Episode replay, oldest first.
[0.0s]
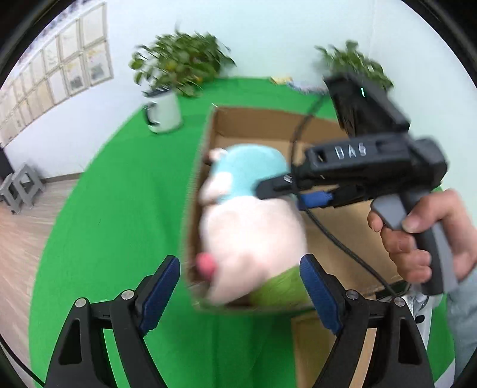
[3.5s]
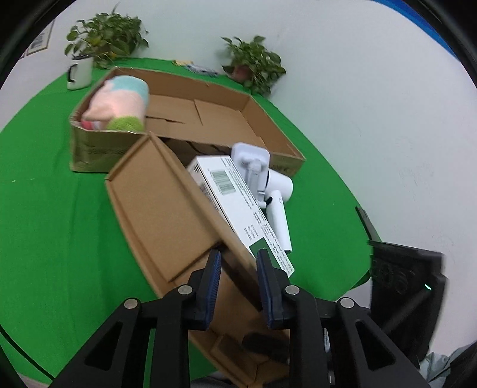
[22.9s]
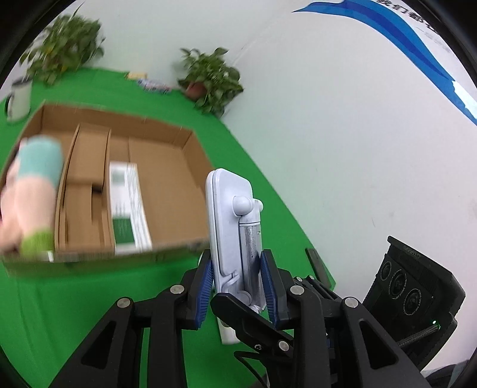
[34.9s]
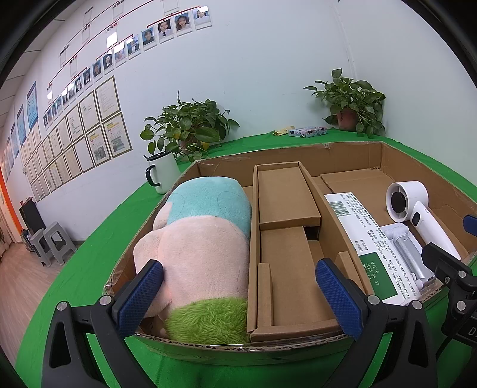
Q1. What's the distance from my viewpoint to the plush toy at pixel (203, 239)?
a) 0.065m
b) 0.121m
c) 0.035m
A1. b

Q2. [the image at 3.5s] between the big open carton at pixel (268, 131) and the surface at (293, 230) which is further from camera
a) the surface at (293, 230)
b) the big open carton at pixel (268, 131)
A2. b

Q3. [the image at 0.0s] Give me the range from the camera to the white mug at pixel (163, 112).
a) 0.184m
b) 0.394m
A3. b

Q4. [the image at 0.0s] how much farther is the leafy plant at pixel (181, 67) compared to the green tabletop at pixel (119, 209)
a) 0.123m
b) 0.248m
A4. b

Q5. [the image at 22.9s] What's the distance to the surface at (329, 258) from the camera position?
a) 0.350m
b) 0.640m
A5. b

